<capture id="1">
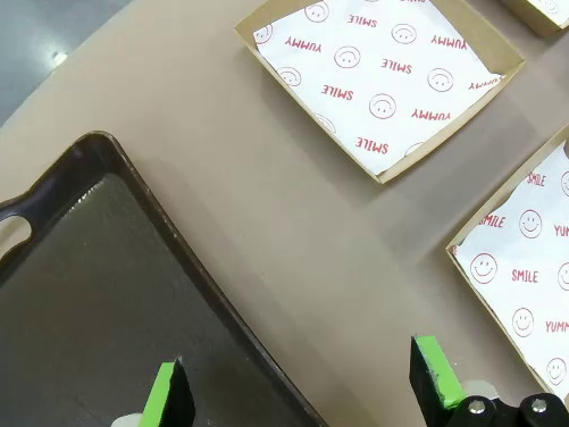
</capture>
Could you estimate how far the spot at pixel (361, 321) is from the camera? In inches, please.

9.2 inches

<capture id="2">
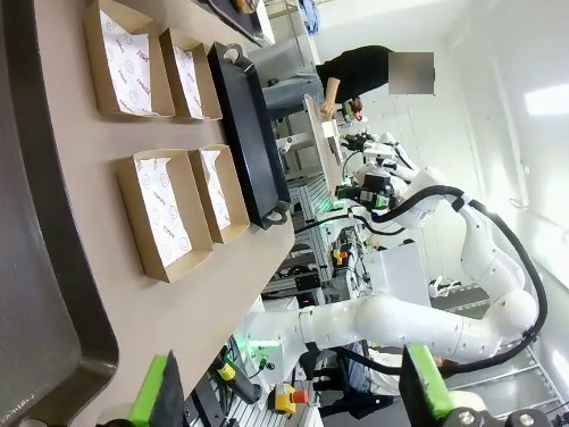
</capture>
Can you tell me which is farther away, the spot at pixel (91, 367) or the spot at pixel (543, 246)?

the spot at pixel (543, 246)

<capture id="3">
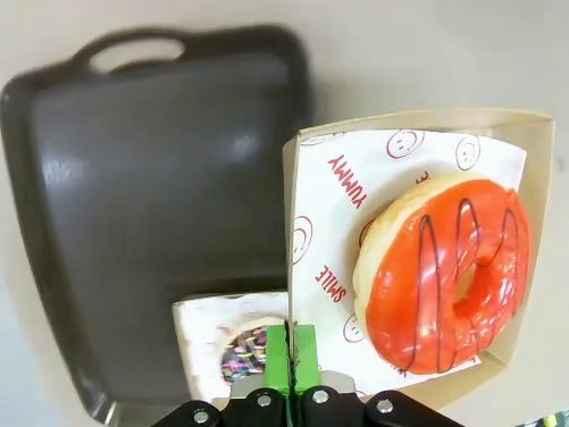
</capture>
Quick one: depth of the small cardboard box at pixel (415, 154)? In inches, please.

5.6 inches

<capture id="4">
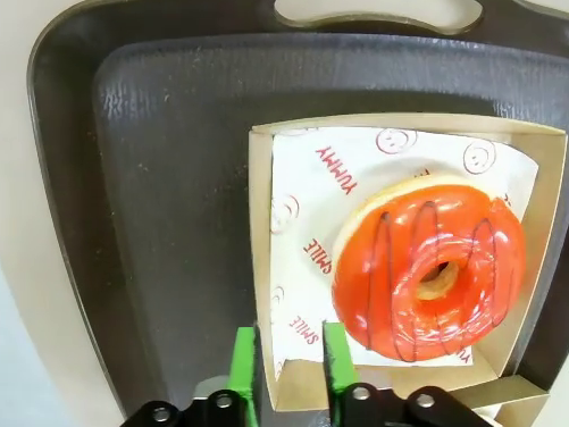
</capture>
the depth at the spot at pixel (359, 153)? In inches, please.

6.2 inches

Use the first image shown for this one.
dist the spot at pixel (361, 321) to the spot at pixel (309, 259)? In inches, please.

1.9 inches

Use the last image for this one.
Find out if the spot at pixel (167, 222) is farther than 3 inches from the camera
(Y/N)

Y

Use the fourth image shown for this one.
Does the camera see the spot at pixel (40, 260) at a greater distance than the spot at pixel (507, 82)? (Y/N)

Y

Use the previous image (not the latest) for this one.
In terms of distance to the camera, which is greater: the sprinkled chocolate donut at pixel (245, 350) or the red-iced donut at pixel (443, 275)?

the sprinkled chocolate donut

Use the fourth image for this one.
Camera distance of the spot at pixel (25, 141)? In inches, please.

6.8 inches

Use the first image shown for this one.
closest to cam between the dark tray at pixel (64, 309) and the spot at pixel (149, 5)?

the dark tray at pixel (64, 309)

